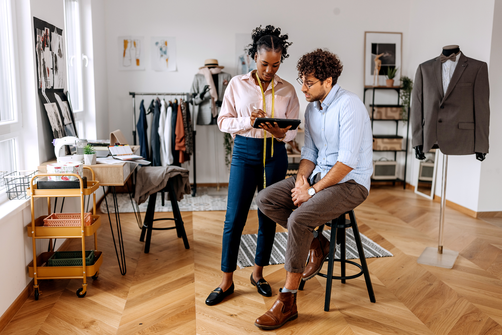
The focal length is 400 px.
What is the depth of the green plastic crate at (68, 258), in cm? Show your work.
Edges: (48, 259), (94, 257)
Physical size ≈ 27.2 cm
Size in the image = √((94 - 48)² + (259 - 257)²) = 46 px
Depth = focal length · physical size / size in the image = 400 · 27.2 / 46 = 236.5 cm
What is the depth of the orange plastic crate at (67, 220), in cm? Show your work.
Edges: (43, 220), (91, 219)
Physical size ≈ 27.4 cm
Size in the image = √((91 - 43)² + (220 - 219)²) = 48 px
Depth = focal length · physical size / size in the image = 400 · 27.4 / 48 = 228.3 cm
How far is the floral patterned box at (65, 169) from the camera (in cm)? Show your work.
Edges: (47, 172), (82, 171)
Physical size ≈ 19.7 cm
Size in the image = √((82 - 47)² + (172 - 171)²) = 35 px
Depth = focal length · physical size / size in the image = 400 · 19.7 / 35 = 225.1 cm
